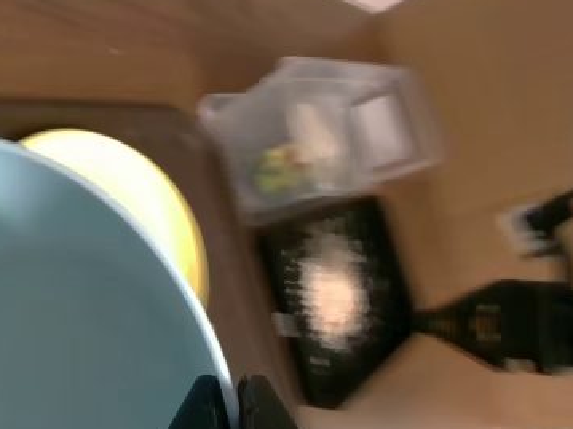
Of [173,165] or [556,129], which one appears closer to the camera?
[173,165]

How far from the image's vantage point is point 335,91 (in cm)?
64.6

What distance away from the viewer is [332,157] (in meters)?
0.587

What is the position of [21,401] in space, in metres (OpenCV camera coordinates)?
(-0.071, 0.050, 0.131)

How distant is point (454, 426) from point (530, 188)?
0.417 metres

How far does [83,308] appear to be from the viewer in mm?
128

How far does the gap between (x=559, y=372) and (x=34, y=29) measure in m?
0.465

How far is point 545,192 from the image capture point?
0.919 m

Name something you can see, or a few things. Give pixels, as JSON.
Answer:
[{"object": "clear tub", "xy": [396, 131]}]

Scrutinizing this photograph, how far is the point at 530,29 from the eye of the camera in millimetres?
903

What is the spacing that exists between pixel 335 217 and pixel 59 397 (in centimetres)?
54.2

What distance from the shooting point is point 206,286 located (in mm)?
455

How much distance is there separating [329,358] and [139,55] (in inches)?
14.46

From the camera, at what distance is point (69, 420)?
130 mm

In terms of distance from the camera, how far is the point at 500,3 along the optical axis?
922 millimetres

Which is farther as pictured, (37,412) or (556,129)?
(556,129)

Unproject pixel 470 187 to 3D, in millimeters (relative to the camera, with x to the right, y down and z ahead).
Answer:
(326, -49, 980)

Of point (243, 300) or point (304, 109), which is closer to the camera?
point (243, 300)
